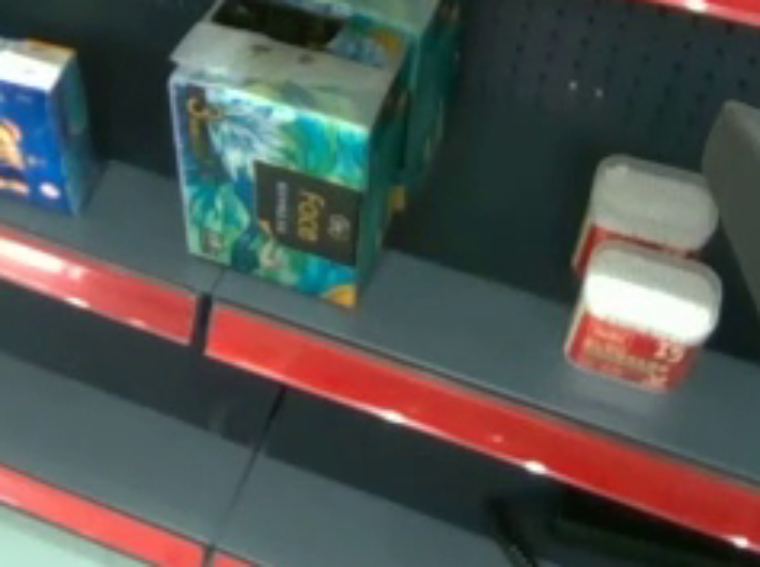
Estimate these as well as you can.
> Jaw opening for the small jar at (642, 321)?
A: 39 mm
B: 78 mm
B
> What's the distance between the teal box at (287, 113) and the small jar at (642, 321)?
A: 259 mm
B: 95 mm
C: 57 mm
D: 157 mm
A
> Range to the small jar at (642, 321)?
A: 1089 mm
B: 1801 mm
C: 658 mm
C
